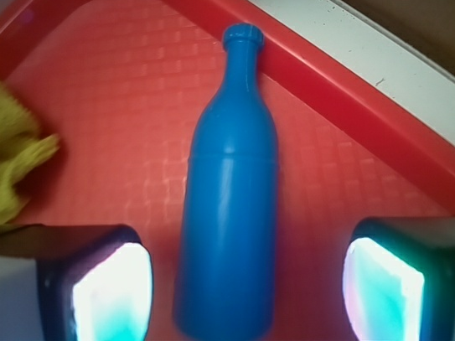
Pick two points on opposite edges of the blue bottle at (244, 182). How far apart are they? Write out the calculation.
Actual size ≈ 3.1 cm
Edge pixels: (188, 181), (276, 183)
Apparent size = √((276 − 188)² + (183 − 181)²) = 88 px
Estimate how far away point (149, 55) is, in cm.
13.4
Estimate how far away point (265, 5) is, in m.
0.14
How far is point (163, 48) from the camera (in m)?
0.14
